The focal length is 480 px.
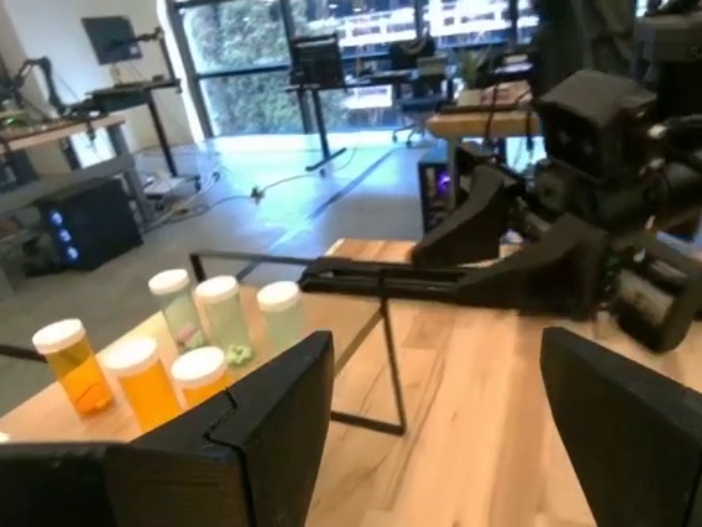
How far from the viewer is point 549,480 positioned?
380 mm

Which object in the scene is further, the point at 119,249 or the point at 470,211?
the point at 119,249

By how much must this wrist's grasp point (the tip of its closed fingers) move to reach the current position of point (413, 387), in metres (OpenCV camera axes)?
(0.048, 0.114, 0.402)

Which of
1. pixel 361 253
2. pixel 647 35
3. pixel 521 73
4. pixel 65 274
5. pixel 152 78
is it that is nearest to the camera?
pixel 647 35

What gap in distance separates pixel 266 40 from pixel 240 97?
65.8 cm

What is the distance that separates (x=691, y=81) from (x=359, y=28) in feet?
13.921

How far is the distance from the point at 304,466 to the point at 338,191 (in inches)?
145.42

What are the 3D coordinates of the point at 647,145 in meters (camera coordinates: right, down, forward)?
(0.154, -0.061, 0.233)

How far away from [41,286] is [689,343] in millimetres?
3335

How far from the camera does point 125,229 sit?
3.322 m

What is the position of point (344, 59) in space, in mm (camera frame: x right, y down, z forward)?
(-49, -1755, 4101)

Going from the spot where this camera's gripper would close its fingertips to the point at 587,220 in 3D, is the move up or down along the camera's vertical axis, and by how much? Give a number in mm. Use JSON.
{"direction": "up", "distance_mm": 44}

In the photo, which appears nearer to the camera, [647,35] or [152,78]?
[647,35]

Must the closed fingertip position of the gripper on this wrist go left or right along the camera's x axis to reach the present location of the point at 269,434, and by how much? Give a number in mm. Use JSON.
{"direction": "left", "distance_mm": 31}

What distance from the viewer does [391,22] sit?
154.21 inches

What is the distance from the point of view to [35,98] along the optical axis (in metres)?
3.499

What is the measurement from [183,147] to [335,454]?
193.60 inches

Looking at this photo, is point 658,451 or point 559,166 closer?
point 658,451

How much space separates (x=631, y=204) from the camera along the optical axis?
24.8 centimetres

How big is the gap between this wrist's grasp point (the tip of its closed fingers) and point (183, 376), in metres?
0.177

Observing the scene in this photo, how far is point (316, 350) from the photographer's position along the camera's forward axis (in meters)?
0.093

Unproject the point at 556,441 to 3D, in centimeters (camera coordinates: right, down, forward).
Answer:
(18.7, 16.2, 41.3)

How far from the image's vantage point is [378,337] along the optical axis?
23.86 inches

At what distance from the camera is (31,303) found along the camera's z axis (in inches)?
108.82

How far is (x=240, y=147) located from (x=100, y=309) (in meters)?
3.063

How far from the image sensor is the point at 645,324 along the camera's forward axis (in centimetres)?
23.2

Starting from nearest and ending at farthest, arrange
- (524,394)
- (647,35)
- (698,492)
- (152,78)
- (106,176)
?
(698,492), (647,35), (524,394), (106,176), (152,78)
